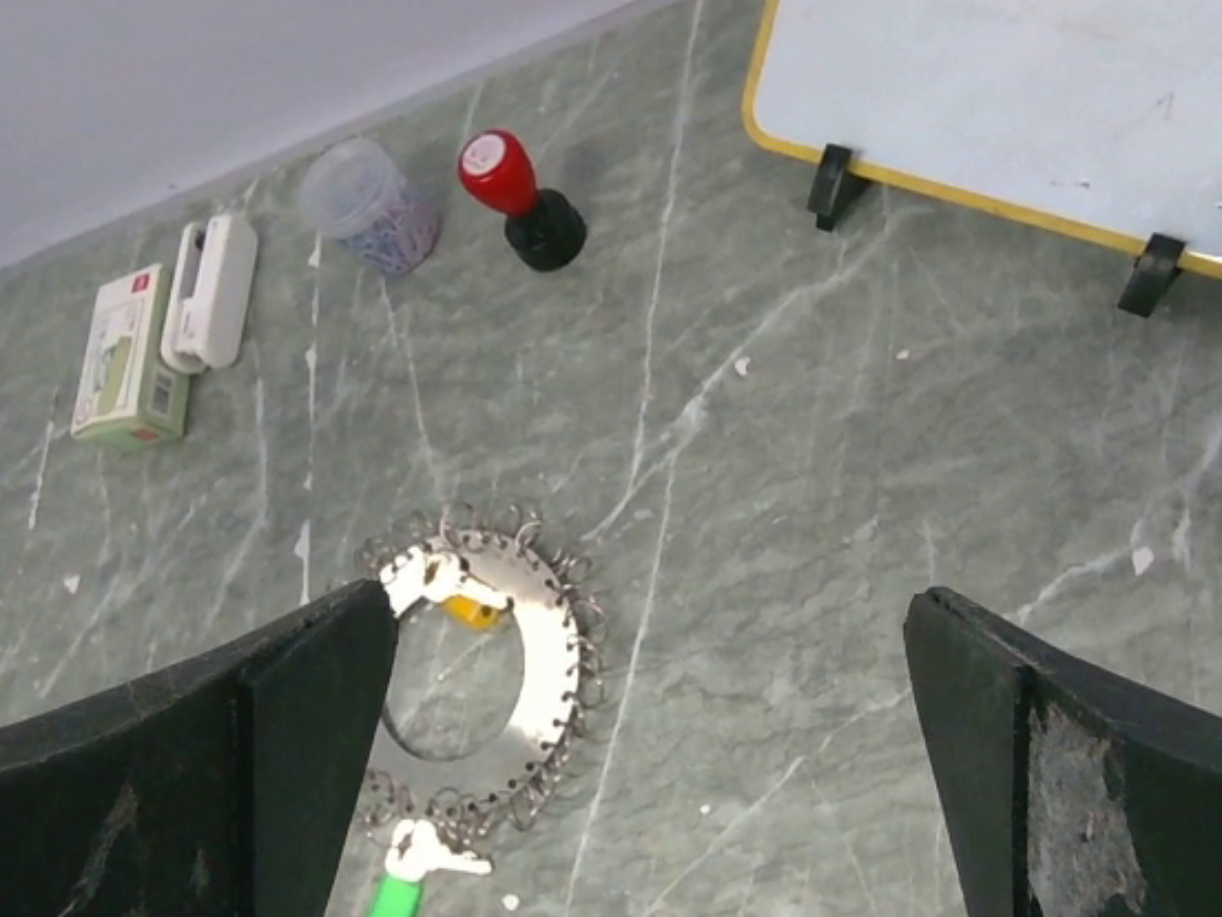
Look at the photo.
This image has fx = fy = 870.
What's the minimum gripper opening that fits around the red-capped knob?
33 millimeters
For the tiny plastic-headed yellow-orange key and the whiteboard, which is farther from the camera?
the tiny plastic-headed yellow-orange key
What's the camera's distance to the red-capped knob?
422 millimeters
